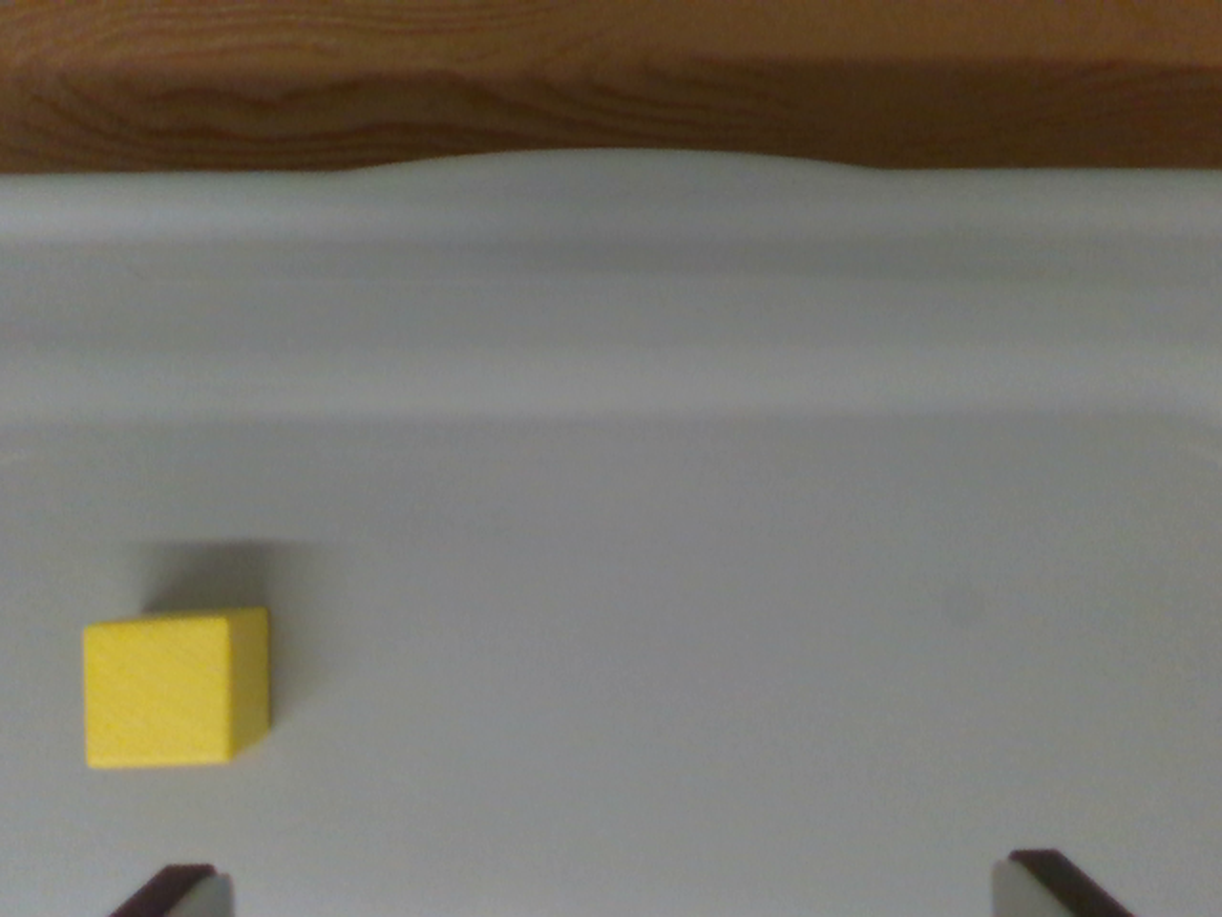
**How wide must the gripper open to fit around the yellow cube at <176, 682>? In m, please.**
The yellow cube at <176, 682>: about 0.056 m.

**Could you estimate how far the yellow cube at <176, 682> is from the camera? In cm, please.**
Close to 35.5 cm.

